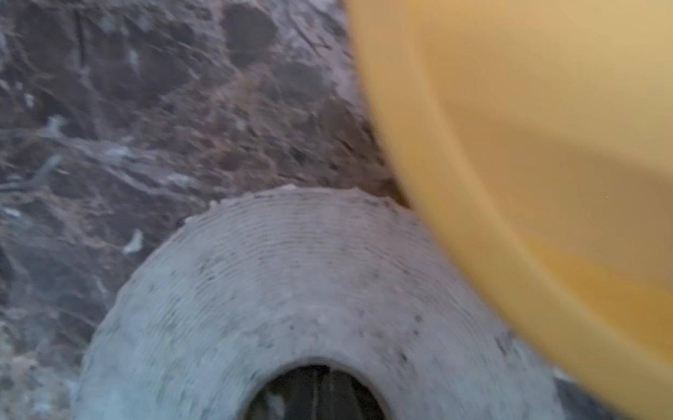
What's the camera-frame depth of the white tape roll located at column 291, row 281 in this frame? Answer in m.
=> 0.091 m
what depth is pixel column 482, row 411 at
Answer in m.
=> 0.090 m
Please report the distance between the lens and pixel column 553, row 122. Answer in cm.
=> 8.8 cm
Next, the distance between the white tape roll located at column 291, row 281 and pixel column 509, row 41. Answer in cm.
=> 7.6 cm
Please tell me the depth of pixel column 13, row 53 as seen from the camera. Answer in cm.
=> 9.2 cm
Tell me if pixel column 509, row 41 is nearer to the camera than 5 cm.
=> no
